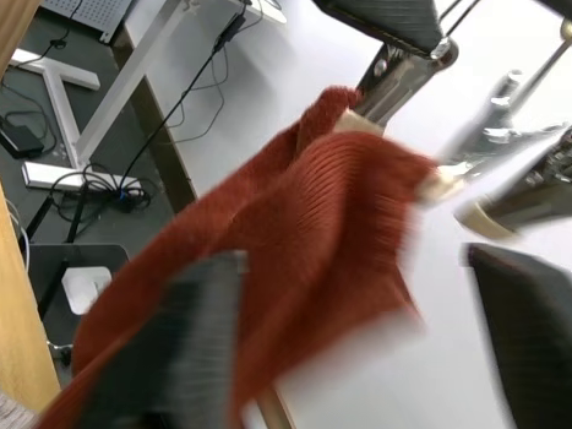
the surface at [535, 300] distance from viewpoint: 7.6 centimetres.
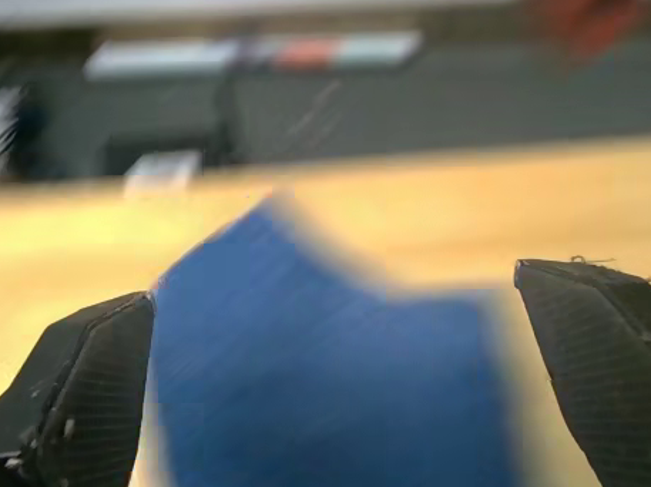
the surface at [617, 467] distance from viewpoint: 7.3 centimetres.
